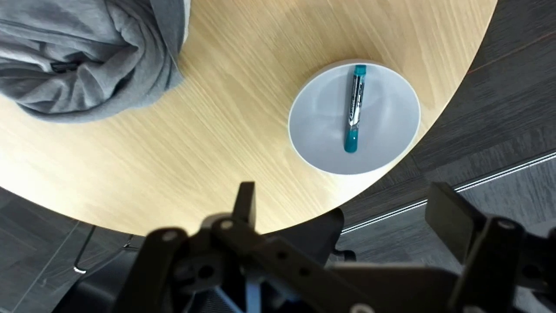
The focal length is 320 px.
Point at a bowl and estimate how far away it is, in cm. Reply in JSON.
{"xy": [391, 109], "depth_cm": 45.3}
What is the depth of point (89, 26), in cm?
34.6
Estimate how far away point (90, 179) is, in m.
0.58
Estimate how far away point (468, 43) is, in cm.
41.1
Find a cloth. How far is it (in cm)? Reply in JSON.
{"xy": [89, 50], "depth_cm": 37.2}
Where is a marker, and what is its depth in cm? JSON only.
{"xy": [352, 131], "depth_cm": 46.8}
